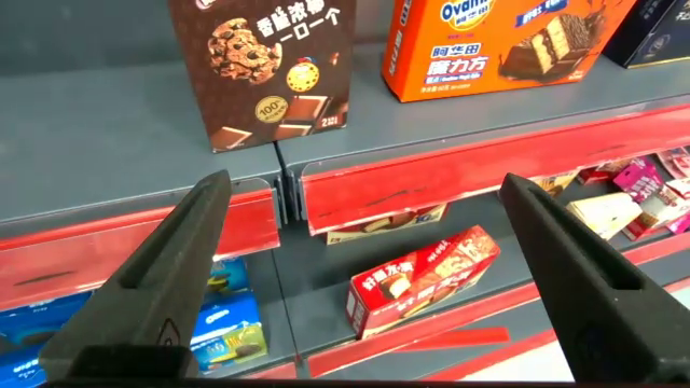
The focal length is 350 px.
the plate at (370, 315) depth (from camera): no plate in this image
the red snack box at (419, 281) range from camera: 39.2 centimetres
